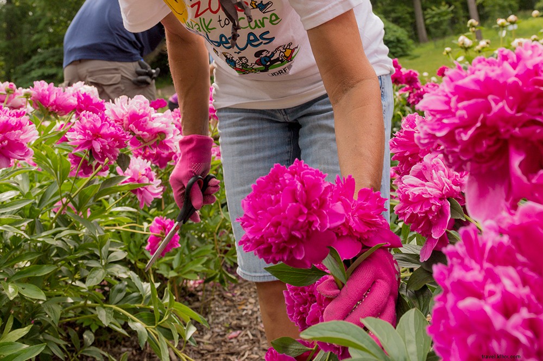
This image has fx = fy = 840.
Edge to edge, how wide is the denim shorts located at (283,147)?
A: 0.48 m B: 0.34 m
B
